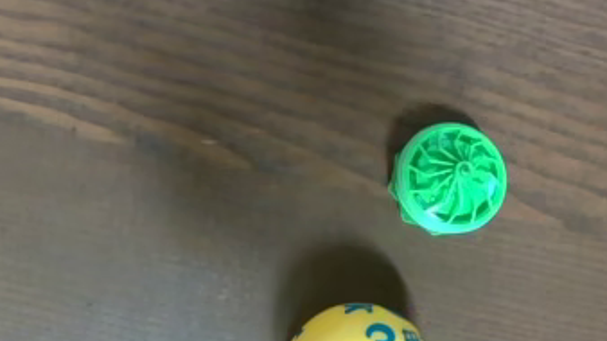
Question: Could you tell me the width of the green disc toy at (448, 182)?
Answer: About 5.2 cm

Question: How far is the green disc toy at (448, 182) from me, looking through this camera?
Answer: About 26.5 cm

